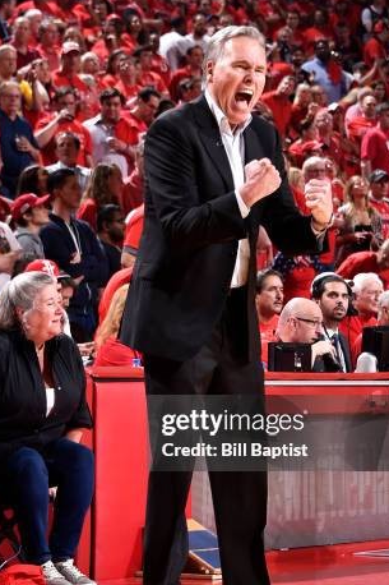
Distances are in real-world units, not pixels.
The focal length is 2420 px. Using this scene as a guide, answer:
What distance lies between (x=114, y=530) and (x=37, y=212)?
564 centimetres

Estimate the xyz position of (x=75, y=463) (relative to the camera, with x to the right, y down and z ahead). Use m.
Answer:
(-0.44, 0.63, 8.92)

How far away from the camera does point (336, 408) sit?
10.1 meters

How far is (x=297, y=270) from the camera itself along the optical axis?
15334 millimetres

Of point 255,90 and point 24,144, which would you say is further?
point 24,144

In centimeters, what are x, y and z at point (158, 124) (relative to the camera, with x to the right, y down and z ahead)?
(-10, -46, 670)

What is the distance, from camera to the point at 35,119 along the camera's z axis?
64.2ft

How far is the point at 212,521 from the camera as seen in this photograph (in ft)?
32.7

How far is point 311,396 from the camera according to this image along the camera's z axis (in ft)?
32.7

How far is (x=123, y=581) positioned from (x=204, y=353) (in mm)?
2826

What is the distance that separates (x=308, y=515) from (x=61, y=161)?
274 inches

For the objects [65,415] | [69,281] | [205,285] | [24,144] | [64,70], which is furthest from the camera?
[64,70]

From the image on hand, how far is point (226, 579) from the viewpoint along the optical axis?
6769 millimetres

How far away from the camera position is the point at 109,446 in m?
9.47

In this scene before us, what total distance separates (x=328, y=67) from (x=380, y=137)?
4514 mm

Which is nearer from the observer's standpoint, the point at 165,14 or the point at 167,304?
the point at 167,304

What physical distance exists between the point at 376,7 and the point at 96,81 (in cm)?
1096

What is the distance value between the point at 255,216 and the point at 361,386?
360 cm

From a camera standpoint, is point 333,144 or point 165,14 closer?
point 333,144

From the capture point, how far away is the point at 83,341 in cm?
1425

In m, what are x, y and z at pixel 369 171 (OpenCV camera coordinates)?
(1.61, -1.11, 22.30)

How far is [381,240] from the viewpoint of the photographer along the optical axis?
701 inches

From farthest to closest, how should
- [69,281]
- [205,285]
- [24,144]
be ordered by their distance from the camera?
[24,144]
[69,281]
[205,285]
